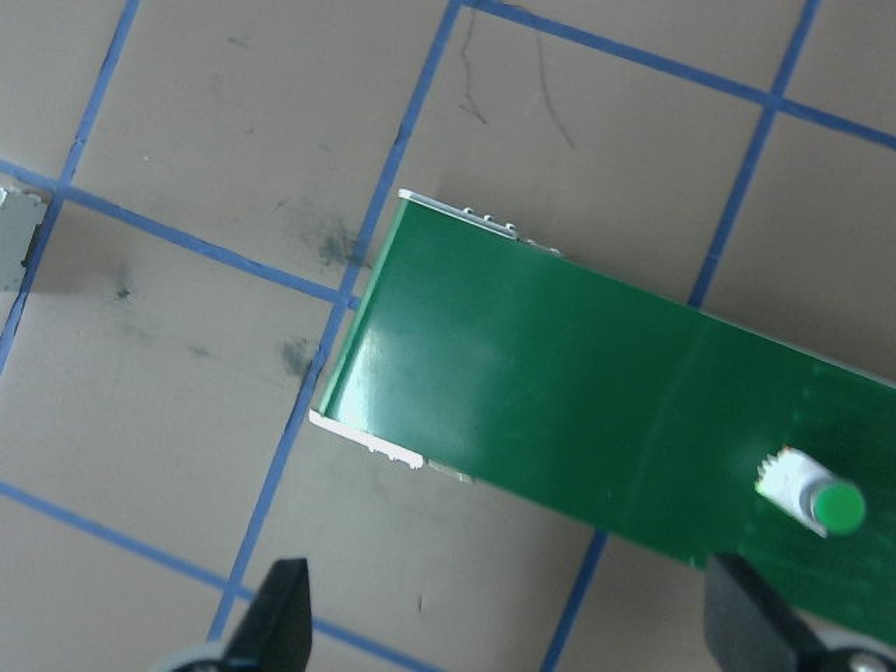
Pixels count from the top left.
I'm curious how wide the small green-capped push button is. [millimetres]
=> ~27 mm
